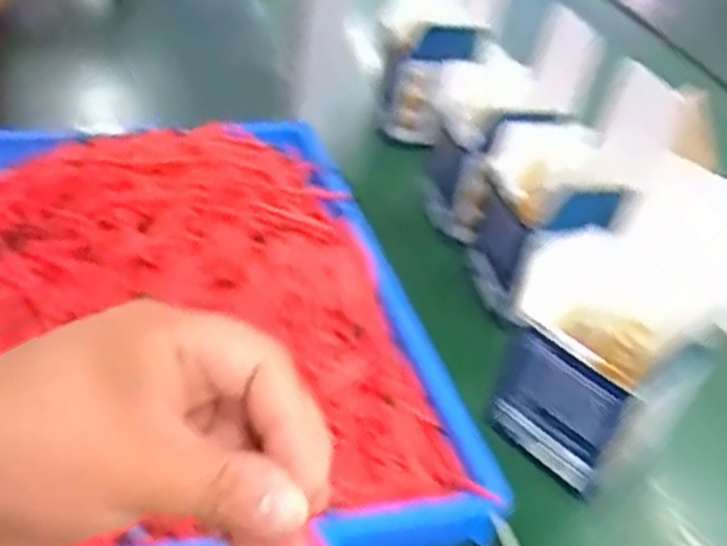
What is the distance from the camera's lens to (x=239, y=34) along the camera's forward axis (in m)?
1.442

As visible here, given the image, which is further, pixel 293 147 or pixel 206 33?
pixel 206 33

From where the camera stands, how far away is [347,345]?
1.730ft

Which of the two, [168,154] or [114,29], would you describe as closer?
[168,154]

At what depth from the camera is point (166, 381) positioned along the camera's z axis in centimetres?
26.3

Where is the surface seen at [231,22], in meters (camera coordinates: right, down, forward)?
(-0.220, -0.414, 1.411)

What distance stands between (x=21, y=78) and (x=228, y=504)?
1.165 m

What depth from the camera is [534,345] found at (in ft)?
1.628

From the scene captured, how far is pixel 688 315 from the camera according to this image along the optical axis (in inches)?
19.51

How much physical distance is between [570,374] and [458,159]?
260mm

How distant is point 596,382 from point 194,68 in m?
1.105

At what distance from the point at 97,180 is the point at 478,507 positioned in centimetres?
34.3

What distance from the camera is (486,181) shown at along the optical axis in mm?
678

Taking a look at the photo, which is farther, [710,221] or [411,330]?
[411,330]

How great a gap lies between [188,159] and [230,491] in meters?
0.403

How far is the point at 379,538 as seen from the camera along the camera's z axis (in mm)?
428

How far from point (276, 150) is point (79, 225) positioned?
0.607 ft

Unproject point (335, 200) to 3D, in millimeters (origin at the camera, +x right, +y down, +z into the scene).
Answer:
(-22, -56, 658)

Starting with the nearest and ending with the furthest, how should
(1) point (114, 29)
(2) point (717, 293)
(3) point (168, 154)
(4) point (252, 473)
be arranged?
(4) point (252, 473) < (2) point (717, 293) < (3) point (168, 154) < (1) point (114, 29)

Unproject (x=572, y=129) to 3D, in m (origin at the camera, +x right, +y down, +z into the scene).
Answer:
(0.160, -0.110, 0.660)

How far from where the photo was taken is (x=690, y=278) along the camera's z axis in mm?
498

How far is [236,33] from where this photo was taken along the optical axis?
1.436m

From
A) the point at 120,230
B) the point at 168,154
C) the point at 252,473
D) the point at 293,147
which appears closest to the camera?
the point at 252,473
